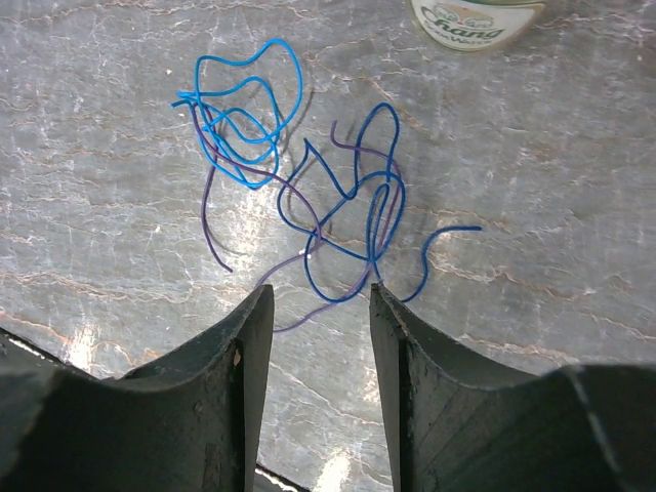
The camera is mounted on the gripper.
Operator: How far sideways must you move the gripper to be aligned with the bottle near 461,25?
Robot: Right 5.5 centimetres
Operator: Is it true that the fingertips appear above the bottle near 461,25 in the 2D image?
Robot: No
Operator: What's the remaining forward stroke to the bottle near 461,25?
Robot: 7.9 centimetres
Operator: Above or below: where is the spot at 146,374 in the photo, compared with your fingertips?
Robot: Below
